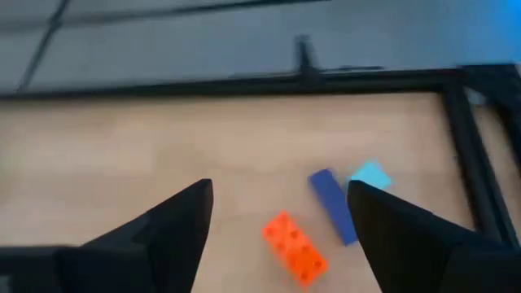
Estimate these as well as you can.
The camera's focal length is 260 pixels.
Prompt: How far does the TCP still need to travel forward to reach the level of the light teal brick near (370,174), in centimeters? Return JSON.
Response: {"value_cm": 14.1}

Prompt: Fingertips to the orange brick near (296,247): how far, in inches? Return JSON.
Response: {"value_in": 6.1}

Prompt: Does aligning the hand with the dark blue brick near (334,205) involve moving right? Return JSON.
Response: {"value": true}

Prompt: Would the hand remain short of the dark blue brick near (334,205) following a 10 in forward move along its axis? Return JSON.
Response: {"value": false}

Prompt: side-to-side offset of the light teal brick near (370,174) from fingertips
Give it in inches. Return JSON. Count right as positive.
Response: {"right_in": 4.0}

